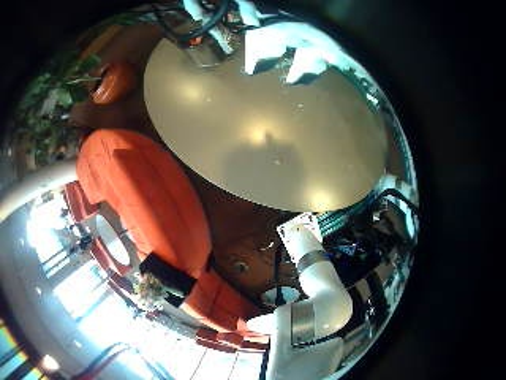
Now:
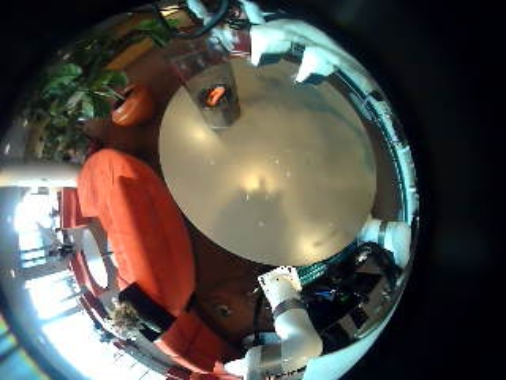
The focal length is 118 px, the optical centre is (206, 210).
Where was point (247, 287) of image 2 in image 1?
[261, 243]
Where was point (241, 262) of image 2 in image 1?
[253, 218]
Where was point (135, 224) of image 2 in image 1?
[139, 193]
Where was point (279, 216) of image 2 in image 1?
[296, 153]
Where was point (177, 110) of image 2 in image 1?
[159, 63]
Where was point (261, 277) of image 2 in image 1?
[281, 227]
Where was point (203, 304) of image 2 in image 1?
[220, 263]
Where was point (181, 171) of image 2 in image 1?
[174, 119]
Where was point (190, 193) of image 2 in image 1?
[189, 141]
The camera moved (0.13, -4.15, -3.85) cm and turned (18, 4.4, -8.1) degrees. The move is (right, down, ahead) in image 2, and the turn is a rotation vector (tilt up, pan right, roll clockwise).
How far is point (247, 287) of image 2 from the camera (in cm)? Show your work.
Match in image 1: (261, 243)
Lens distortion: too large to triangulate
Estimated depth: about 101.9 cm
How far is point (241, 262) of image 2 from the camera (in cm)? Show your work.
Match in image 1: (253, 218)
Lens distortion: small
With the camera's turn undone = (253, 218) rotated by (-18, -4.4, 8.1) degrees = (242, 263)
Disparity in x = 242 - 241 = 1 px, too small to triangulate
Estimated depth: about 103.6 cm
